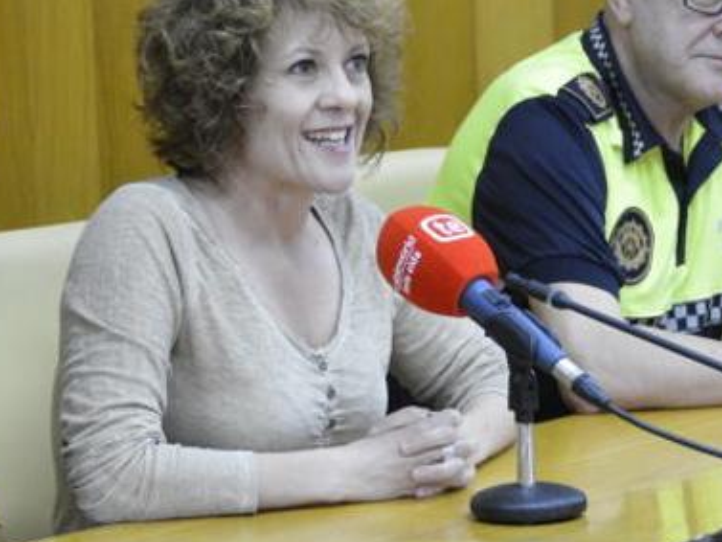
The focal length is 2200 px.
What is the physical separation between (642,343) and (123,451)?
75 centimetres

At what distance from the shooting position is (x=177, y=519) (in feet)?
7.45

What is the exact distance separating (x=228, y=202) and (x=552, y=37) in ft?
6.03

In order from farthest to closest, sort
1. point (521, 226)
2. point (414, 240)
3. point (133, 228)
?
point (521, 226) > point (133, 228) > point (414, 240)

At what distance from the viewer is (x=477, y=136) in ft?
9.66

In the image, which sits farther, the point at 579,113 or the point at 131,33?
the point at 131,33

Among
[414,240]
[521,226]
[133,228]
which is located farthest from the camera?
[521,226]

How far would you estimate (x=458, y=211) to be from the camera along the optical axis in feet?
9.71

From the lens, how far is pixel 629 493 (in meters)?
2.30

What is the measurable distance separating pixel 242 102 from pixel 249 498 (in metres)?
0.47

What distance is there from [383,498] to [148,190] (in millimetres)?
439

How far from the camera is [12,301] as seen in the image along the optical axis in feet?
9.14

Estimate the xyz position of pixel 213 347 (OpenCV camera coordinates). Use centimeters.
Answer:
(-16, 8, 241)

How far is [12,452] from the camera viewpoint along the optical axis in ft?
9.08

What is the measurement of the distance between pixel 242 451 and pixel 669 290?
0.83 meters

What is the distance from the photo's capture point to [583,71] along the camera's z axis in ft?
9.77

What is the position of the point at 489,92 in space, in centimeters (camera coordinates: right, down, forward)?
(17, -24, 298)

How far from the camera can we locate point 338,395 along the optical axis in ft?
8.13

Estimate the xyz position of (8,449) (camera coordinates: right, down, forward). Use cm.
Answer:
(-43, 22, 276)

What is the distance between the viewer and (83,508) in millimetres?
2296

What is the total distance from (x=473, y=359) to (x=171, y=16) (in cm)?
54

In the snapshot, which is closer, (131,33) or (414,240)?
(414,240)

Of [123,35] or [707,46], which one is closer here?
[707,46]
